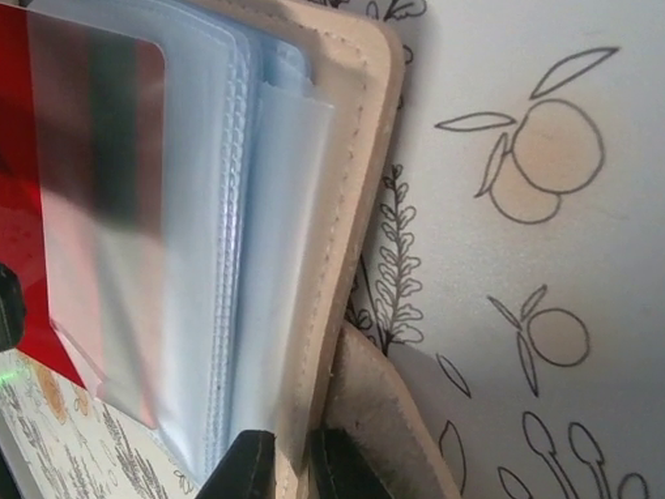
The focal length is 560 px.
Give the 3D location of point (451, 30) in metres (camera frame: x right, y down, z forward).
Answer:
(0.013, -0.024, 0.062)

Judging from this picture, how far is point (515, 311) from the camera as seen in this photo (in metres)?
0.07

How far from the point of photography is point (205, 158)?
84mm

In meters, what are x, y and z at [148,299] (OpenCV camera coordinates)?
(-0.036, 0.010, 0.106)

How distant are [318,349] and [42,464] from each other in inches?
10.40

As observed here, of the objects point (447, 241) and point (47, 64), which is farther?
point (47, 64)

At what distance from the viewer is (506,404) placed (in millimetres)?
70

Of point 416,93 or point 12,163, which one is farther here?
point 12,163

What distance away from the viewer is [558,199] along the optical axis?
0.193ft

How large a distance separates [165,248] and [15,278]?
0.03m

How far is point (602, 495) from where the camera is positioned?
0.210ft

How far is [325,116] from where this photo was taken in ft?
0.23

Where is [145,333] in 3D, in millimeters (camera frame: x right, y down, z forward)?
(-38, 17, 111)

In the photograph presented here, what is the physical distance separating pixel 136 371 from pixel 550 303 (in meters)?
0.09

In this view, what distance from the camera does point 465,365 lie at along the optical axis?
0.07m

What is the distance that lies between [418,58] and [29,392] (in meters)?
0.27

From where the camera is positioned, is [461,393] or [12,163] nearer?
[461,393]

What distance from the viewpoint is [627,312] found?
0.187 feet

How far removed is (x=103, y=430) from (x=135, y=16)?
0.15 m

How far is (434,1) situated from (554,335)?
0.04 metres

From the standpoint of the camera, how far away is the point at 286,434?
9.5cm
